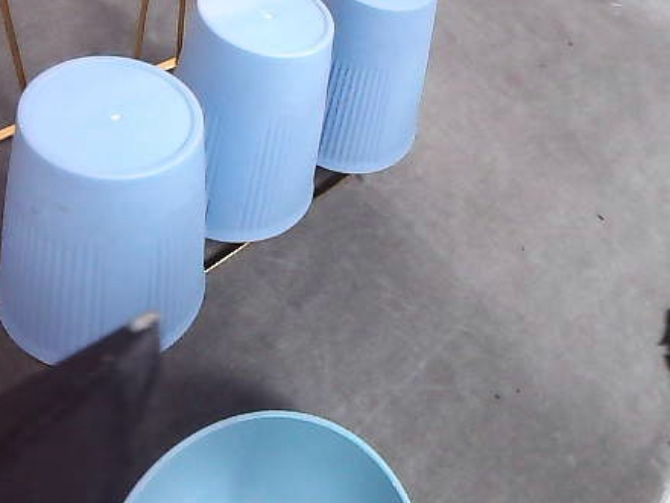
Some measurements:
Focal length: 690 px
[request] How far are the gripper fingertips from the periwinkle-blue ribbed cup near (x=104, y=199)? A rough figure will do.
[reply] Approx. 140 millimetres
